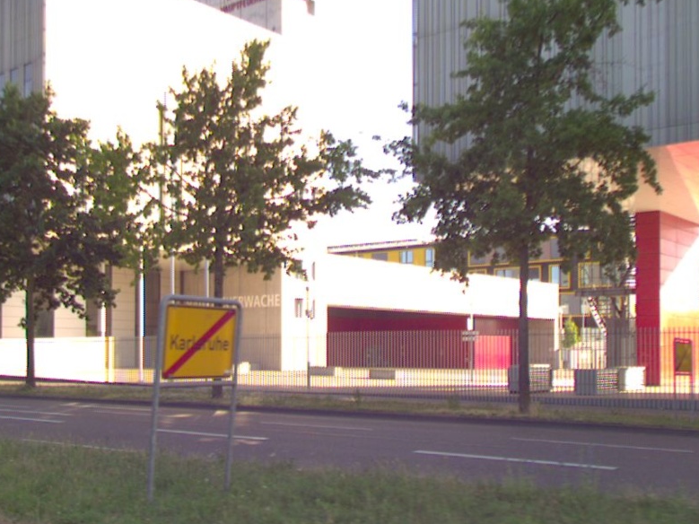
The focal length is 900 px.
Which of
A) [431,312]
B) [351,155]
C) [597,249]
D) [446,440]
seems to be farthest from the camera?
[431,312]

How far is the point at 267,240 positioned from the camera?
93.3 feet

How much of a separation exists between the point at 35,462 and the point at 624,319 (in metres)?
33.0

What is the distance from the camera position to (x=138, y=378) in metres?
40.2

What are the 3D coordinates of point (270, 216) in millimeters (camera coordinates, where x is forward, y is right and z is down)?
(27605, -2461, -1337)

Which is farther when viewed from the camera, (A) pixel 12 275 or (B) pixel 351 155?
(A) pixel 12 275

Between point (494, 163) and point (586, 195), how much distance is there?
2077mm

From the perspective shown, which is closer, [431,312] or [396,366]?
[396,366]

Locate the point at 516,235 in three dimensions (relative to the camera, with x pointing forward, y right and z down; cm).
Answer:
(2048, 368, -55)

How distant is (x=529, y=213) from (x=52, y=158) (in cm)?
1858

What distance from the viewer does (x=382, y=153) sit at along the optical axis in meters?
21.4

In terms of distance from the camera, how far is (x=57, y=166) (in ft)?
104

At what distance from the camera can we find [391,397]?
101ft

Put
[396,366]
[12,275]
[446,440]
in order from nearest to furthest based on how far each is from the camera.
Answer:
1. [446,440]
2. [396,366]
3. [12,275]

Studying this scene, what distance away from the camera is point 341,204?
25868mm

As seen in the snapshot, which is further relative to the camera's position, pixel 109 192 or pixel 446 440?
pixel 109 192

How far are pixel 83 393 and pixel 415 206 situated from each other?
703 inches

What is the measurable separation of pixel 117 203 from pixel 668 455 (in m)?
19.4

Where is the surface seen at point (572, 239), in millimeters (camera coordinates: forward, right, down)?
(19740, 4735, -452)

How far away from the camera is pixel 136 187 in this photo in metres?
26.6

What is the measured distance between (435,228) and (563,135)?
12.6 feet

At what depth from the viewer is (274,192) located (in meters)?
26.3

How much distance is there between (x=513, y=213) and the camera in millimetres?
19952
